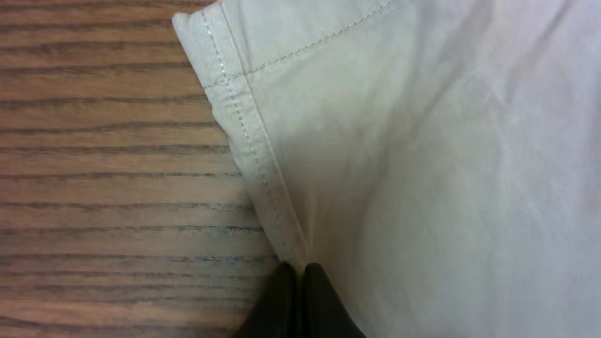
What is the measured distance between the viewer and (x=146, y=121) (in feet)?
0.344

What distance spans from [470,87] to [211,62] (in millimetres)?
87

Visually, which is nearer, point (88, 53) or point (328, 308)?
point (328, 308)

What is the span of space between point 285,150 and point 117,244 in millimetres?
63

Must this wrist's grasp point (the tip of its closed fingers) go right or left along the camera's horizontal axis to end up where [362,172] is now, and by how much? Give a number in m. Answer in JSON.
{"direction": "right", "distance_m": 0.022}

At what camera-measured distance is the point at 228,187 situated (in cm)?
10.4

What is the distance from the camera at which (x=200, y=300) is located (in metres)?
0.099

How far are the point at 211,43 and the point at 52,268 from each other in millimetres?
91

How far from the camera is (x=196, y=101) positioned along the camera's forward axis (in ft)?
0.349

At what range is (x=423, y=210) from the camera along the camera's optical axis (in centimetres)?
10.0

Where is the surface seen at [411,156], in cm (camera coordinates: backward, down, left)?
(-10.2, -0.4, -3.8)

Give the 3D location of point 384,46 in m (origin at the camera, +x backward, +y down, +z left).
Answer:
(-0.102, -0.041, -0.029)

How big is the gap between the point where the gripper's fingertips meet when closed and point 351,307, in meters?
0.022

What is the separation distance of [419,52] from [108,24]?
4.31 inches

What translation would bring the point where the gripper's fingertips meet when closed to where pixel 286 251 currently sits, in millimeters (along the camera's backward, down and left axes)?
(-6, -7, 3)

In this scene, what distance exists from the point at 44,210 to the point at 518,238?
0.155m

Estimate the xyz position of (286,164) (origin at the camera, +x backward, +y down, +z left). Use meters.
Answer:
(-0.103, -0.001, 0.004)

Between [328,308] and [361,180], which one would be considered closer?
[328,308]

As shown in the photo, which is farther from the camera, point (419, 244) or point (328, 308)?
point (419, 244)

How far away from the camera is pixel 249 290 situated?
0.328 feet

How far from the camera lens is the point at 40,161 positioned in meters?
0.102

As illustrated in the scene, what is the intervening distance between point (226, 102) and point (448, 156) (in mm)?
76

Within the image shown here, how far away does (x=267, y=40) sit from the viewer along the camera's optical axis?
0.342ft

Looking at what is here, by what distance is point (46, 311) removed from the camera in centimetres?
9.6
